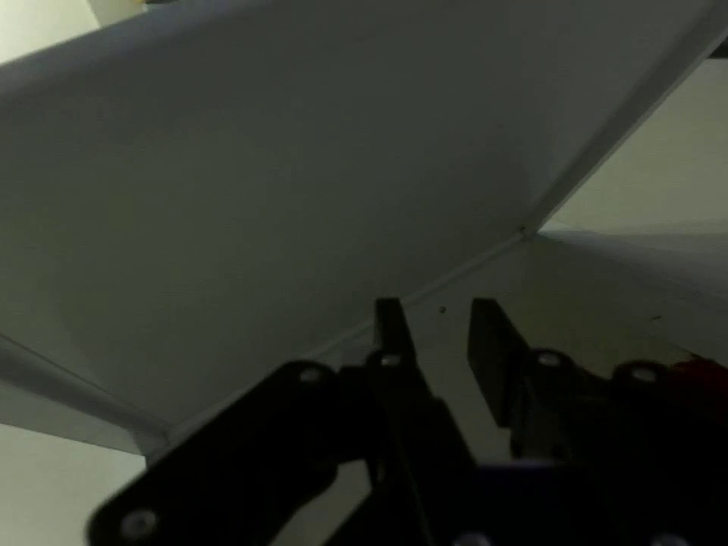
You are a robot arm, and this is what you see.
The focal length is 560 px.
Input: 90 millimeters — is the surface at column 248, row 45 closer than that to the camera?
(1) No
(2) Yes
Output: (1) No
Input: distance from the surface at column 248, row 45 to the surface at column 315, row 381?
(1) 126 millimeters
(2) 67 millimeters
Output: (1) 126 millimeters
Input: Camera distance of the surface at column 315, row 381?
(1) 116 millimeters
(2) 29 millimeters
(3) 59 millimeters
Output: (1) 116 millimeters
